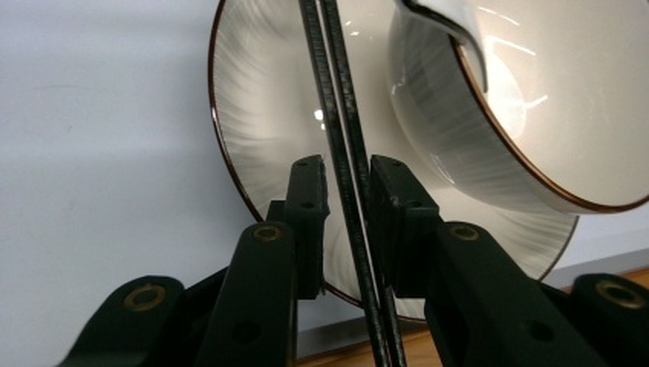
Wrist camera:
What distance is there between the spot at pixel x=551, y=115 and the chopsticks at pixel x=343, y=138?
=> The vector from the spot at pixel x=551, y=115 to the chopsticks at pixel x=343, y=138 has a length of 10.7 centimetres.
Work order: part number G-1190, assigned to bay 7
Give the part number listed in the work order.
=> G-1190
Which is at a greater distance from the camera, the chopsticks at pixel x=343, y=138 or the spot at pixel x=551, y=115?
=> Checking the chopsticks at pixel x=343, y=138 against the spot at pixel x=551, y=115, the farther from the camera turns out to be the spot at pixel x=551, y=115.
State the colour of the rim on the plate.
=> The plate's rim is brown.
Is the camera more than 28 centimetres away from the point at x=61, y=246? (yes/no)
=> no
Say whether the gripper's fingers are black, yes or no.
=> Yes, the gripper's fingers are black.
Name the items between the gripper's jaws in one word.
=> Chopsticks
